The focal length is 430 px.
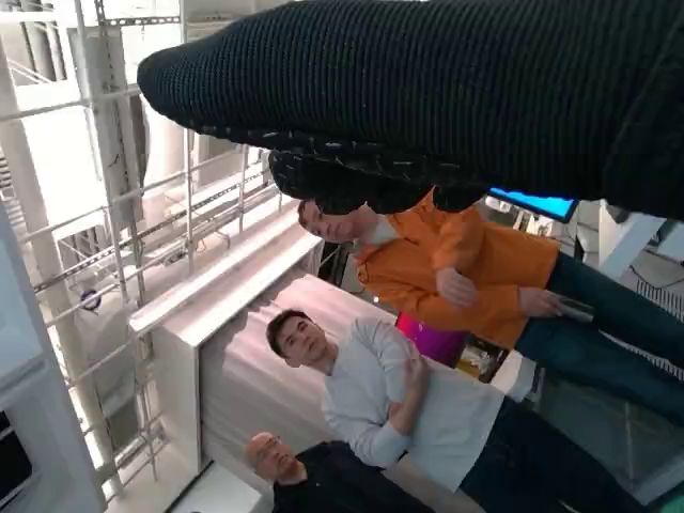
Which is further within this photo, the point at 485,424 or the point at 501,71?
the point at 485,424

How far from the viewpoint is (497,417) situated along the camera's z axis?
1.23 metres

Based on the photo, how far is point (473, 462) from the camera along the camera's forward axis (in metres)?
1.20

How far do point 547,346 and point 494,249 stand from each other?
0.30 meters

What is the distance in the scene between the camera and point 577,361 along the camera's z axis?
1.11 metres

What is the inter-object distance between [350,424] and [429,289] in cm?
51.6

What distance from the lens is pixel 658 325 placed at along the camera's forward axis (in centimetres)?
106.2

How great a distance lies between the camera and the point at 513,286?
1.13 meters

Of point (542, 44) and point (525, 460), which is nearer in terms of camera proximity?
point (542, 44)

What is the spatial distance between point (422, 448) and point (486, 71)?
1359 mm

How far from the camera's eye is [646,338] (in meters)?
1.08

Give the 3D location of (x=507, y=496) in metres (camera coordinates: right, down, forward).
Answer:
(0.452, 0.656, 1.162)

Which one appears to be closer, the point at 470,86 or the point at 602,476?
the point at 470,86

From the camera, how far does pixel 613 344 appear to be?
111.5 centimetres

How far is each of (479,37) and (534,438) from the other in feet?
4.46

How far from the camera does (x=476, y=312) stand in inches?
44.63

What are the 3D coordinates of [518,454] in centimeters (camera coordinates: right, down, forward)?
(49.5, 55.6, 119.1)
